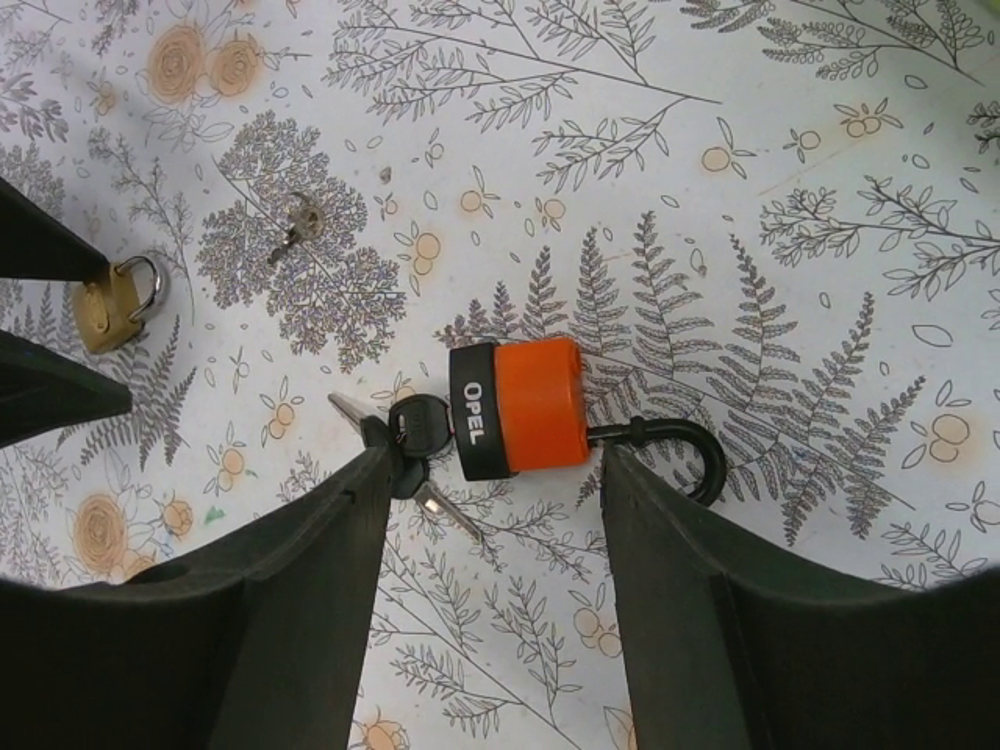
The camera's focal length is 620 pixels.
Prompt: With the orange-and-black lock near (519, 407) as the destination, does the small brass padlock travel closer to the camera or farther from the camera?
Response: closer

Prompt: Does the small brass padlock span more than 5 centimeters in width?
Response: no

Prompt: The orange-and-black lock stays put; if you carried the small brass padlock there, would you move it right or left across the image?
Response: right

